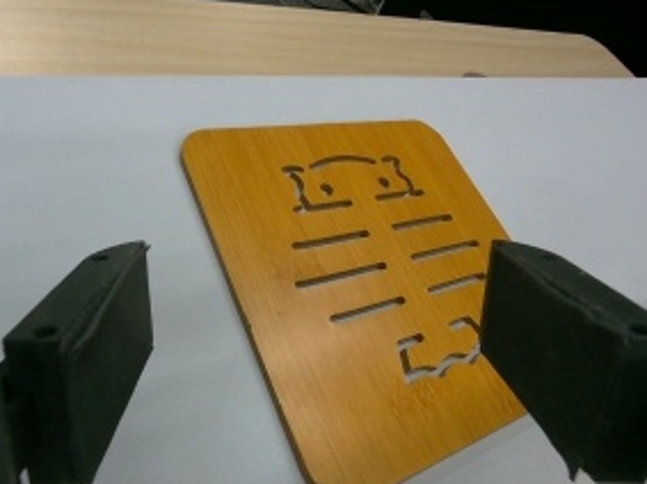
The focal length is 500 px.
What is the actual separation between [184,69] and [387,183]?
119 millimetres

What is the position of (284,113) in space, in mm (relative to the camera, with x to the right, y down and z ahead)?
(-18, -59, 225)

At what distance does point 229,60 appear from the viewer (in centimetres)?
26.4

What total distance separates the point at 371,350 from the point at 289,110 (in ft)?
0.384

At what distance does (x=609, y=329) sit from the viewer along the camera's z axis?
0.070 metres

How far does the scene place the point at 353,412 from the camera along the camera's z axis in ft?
0.509

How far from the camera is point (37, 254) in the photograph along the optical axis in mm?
141

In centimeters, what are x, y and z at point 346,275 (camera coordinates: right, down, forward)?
(0.8, 1.2, 18.4)

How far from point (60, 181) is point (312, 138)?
0.105 m

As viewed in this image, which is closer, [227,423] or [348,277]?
[227,423]

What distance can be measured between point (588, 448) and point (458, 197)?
0.575 feet

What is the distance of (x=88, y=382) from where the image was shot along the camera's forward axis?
66mm

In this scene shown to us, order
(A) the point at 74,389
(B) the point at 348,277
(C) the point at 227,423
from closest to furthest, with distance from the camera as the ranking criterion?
(A) the point at 74,389 → (C) the point at 227,423 → (B) the point at 348,277

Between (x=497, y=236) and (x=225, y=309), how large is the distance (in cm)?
13.8

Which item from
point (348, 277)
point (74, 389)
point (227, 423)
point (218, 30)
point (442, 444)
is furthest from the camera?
point (218, 30)

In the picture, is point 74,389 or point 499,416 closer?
point 74,389

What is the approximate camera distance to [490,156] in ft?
0.916

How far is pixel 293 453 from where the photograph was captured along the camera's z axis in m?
0.143

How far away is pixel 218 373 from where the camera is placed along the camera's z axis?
0.482 feet

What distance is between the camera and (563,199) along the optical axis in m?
0.287

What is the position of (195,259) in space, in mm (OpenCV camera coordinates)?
(-44, 6, 165)

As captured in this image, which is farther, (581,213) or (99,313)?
(581,213)

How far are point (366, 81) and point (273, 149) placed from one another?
9.2cm
